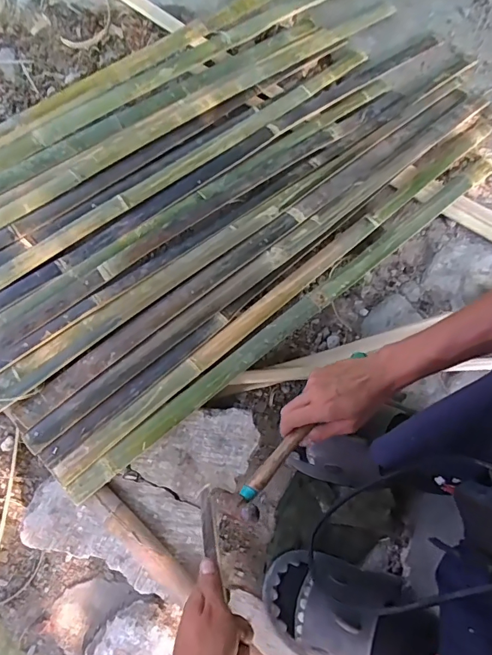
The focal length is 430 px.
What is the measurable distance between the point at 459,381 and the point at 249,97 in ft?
1.982

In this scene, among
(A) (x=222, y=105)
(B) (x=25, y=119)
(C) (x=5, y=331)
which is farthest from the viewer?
(A) (x=222, y=105)

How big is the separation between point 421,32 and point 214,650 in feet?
3.588

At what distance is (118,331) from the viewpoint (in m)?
0.602

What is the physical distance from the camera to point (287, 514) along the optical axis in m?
0.629

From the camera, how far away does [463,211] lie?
31.85 inches

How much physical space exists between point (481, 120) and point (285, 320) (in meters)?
0.574

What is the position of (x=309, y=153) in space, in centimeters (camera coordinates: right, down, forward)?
(10.1, -29.2, 78.5)

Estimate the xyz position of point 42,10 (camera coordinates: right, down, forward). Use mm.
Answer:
(-397, -601, 843)

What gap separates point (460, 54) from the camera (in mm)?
945

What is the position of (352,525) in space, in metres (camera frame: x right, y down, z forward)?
(0.149, 0.289, 0.625)

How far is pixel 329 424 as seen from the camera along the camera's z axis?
54.0cm

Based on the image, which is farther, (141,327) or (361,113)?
(361,113)

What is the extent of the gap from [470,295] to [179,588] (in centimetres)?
62.9

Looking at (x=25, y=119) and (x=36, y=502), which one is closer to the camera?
(x=36, y=502)

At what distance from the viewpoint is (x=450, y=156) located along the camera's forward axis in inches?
33.25

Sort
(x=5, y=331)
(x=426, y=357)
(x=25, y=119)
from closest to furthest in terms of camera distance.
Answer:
(x=426, y=357), (x=5, y=331), (x=25, y=119)

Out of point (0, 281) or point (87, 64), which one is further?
point (87, 64)

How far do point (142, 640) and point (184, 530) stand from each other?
0.140 m

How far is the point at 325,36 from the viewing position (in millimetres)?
889

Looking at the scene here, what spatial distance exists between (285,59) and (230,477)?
739mm

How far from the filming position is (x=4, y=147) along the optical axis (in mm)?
684

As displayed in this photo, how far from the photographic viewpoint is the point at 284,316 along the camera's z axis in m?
0.651
